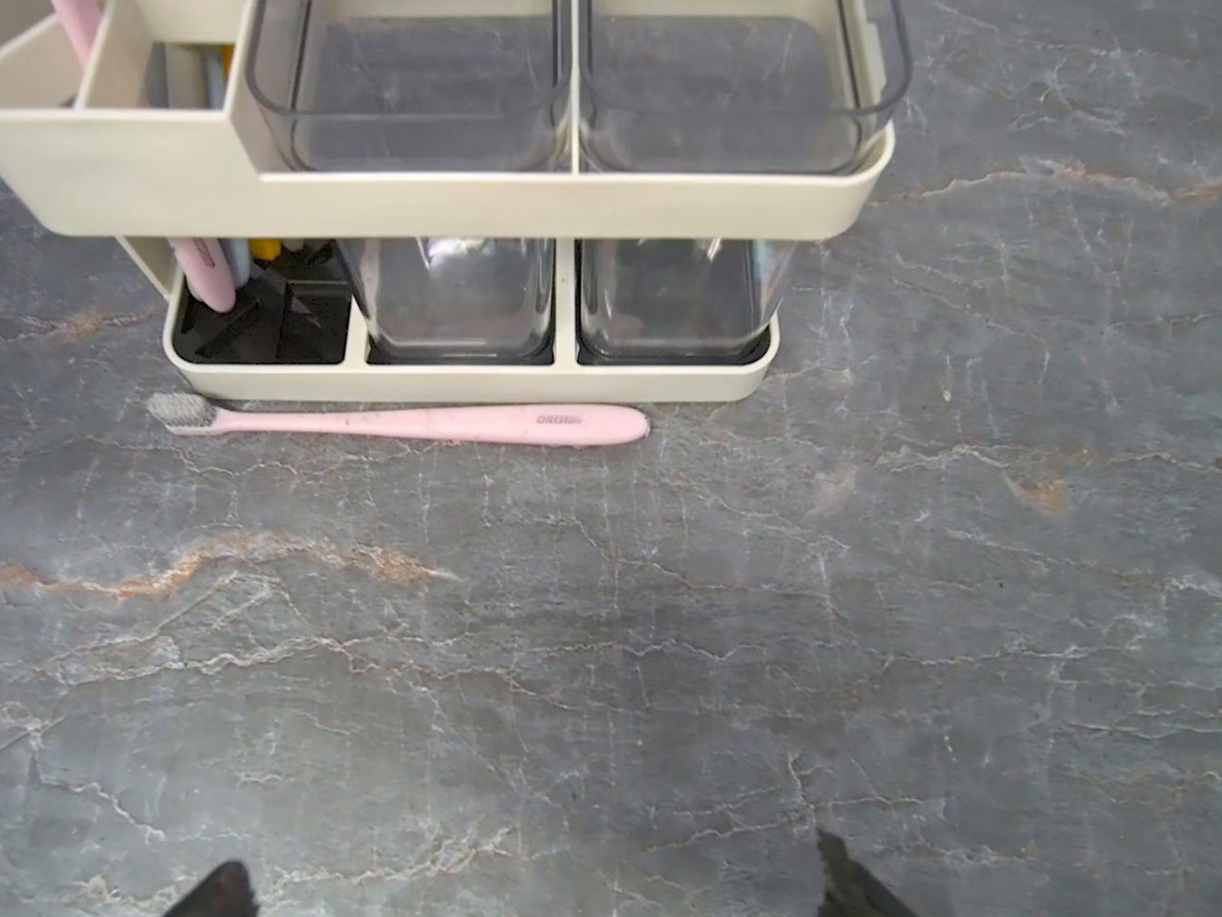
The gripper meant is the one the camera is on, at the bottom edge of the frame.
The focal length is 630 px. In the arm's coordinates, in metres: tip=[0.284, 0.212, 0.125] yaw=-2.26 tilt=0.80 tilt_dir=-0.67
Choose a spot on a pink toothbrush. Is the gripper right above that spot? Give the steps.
Pink toothbrush: at (556, 426)
Going straight down, the gripper lands at: (542, 842)
Error right in the image ≈ 0.006 m
Error up in the image ≈ 0.134 m
Image right, in the arm's axes = (cos(yaw), sin(yaw)) = (cos(-2.26), sin(-2.26)) = (-0.636, -0.772)
Image up, in the arm's axes = (-sin(yaw), cos(yaw)) = (0.772, -0.636)
Move = error right · image right + error up · image up = 0.006 · (-0.636, -0.772) + 0.134 · (0.772, -0.636) = (0.100, -0.090) m
Goal = tip + move = (0.284, 0.212) + (0.100, -0.090) = (0.384, 0.122) m
Distance to move = √(0.100² + (-0.090)²) = 0.135 m
Lined up (within 0.02 m)? 0.135 ≥ 0.02, so no
